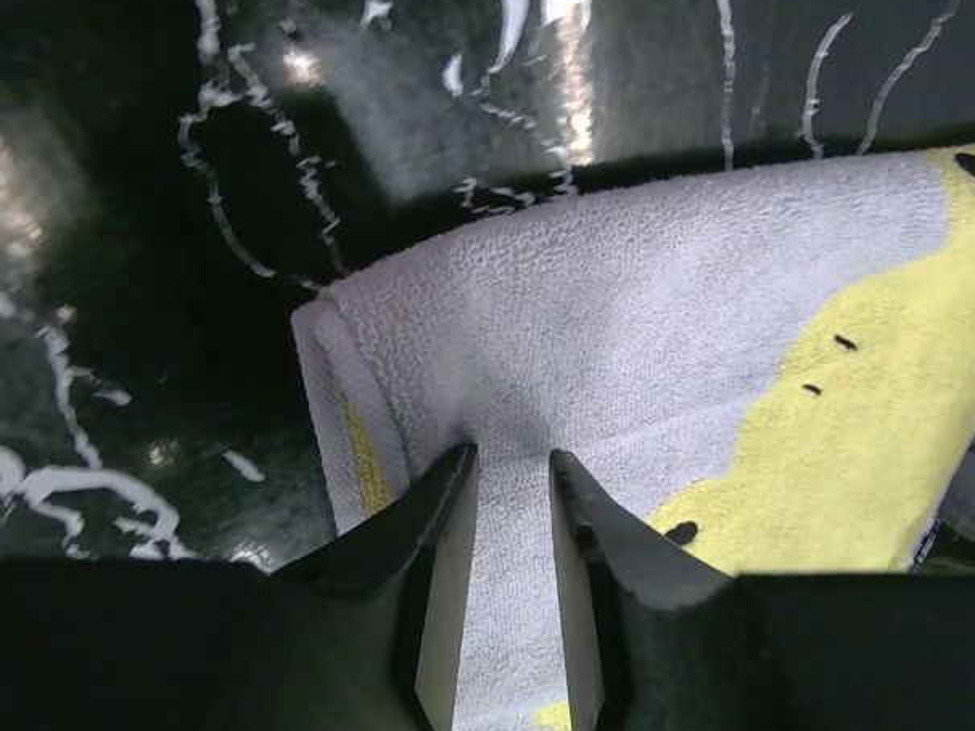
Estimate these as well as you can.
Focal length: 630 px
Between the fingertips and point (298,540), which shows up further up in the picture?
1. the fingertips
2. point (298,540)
1
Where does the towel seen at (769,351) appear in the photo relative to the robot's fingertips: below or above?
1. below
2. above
2
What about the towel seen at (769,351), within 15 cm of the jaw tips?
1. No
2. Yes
2
